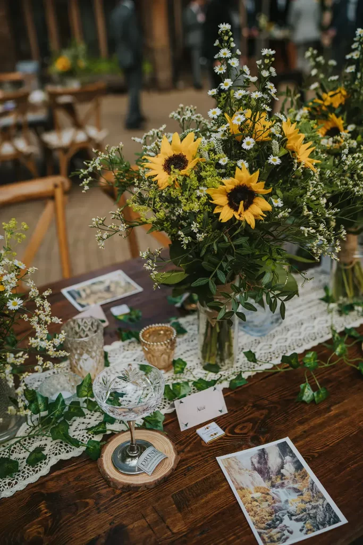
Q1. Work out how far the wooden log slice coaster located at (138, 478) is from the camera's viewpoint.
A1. Around 94.9 centimetres.

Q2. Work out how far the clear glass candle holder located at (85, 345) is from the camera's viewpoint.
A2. Around 108.7 centimetres.

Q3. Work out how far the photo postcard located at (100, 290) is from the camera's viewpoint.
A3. Around 135.5 centimetres.

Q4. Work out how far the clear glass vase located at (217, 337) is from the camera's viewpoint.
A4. Around 111.3 centimetres.

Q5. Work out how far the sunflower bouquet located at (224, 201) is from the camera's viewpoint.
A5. Around 94.6 centimetres.

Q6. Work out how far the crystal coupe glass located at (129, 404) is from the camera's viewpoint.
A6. Around 92.5 centimetres.

